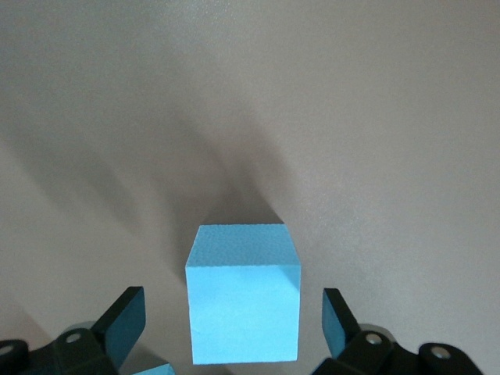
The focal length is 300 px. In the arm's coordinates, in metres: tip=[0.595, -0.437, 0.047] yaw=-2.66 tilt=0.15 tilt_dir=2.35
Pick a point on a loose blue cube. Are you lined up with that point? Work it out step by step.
Loose blue cube: pixel (244, 293)
Where the gripper would land: (233, 305)
Error right in the picture ≈ 0.006 m
Error up in the picture ≈ 0.010 m
Picture right, in the arm's axes = (cos(yaw), sin(yaw)) = (cos(-2.66), sin(-2.66)) = (-0.886, -0.463)
Picture up, in the arm's axes = (-sin(yaw), cos(yaw)) = (0.463, -0.886)
Move = error right × picture right + error up × picture up = 0.006 × (-0.886, -0.463) + 0.010 × (0.463, -0.886) = (-0.001, -0.012) m
New position = tip + move = (0.595, -0.437) + (-0.001, -0.012) = (0.594, -0.449) m
Distance to move = √((-0.001)² + (-0.012)²) = 0.012 m
Lined up (within 0.02 m)? 0.012 < 0.02, so yes
